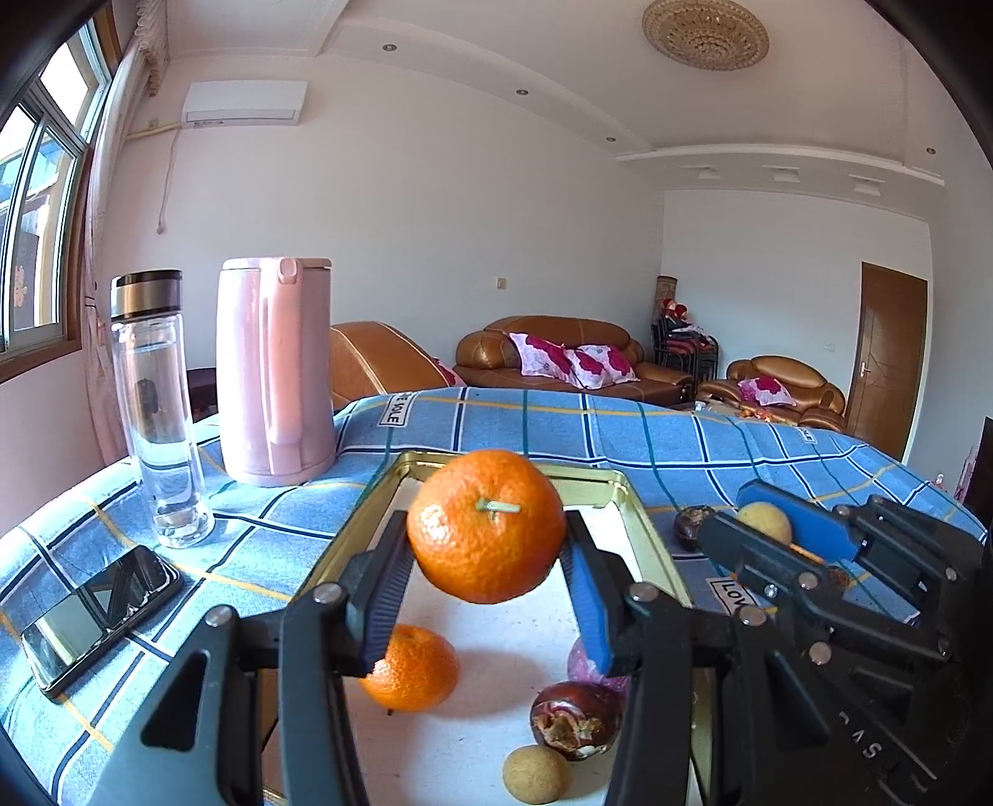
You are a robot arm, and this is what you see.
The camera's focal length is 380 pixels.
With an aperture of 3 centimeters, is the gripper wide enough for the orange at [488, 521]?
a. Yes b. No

b

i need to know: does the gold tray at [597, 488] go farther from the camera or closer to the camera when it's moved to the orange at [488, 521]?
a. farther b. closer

b

